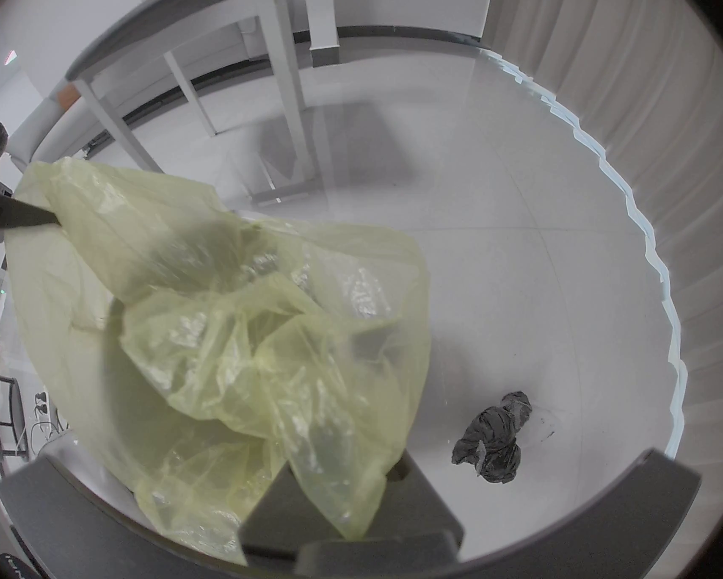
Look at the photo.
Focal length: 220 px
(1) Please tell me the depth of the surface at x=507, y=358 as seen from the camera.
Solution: about 13.5 inches
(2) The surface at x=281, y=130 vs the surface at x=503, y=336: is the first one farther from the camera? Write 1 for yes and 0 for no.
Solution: 1
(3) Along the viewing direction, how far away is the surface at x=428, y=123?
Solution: about 22.1 inches
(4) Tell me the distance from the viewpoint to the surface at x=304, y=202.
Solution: about 17.7 inches
